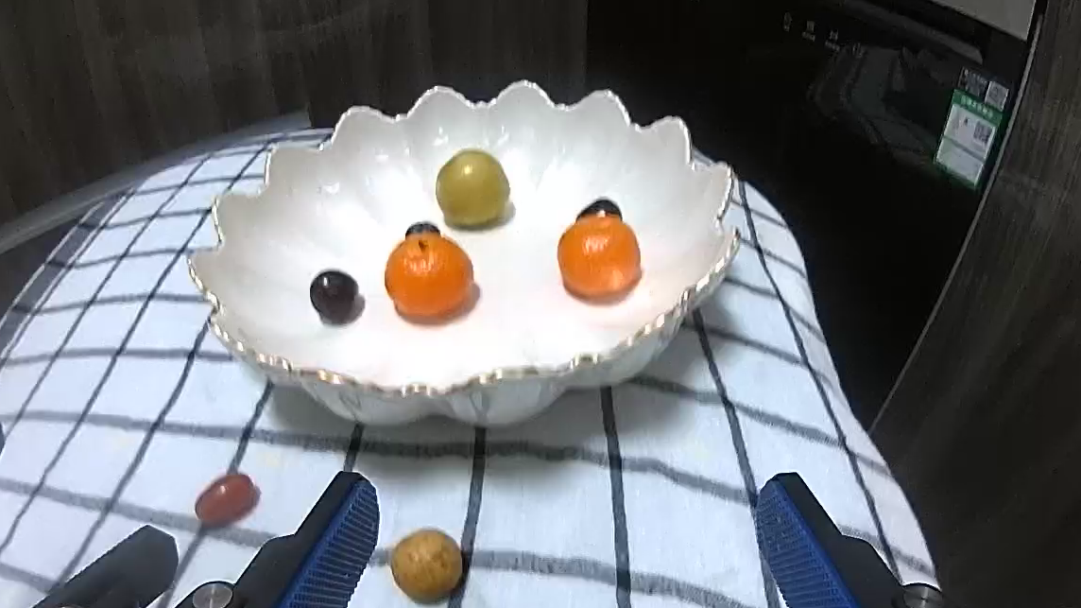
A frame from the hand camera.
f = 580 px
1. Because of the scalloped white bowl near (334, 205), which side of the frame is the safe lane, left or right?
Right
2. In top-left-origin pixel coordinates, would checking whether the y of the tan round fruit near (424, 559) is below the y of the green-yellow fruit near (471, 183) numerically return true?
No
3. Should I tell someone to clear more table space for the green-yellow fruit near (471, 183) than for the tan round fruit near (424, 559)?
Yes
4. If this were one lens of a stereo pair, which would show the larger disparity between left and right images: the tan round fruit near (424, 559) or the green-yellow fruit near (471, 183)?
The tan round fruit
